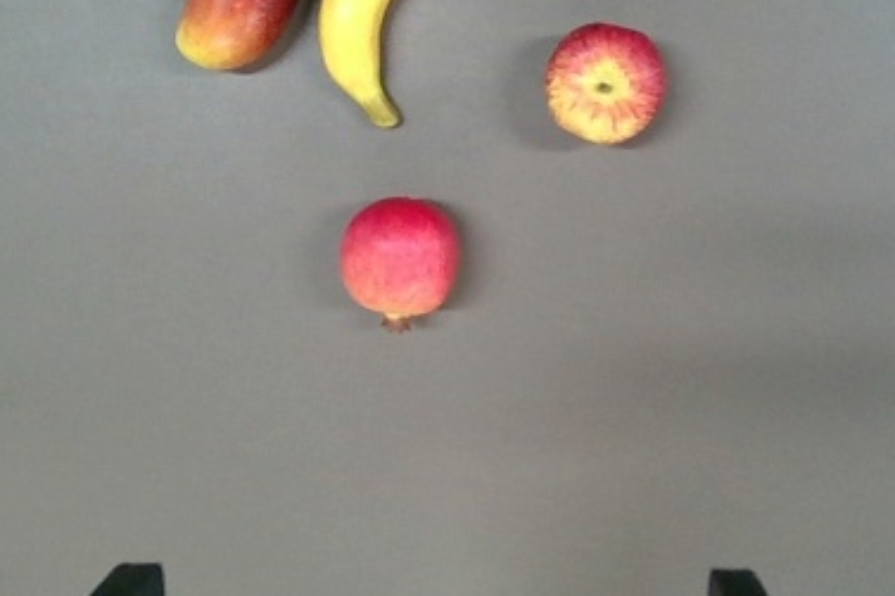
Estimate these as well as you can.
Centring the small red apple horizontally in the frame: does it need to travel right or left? Left
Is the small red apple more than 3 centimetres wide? Yes
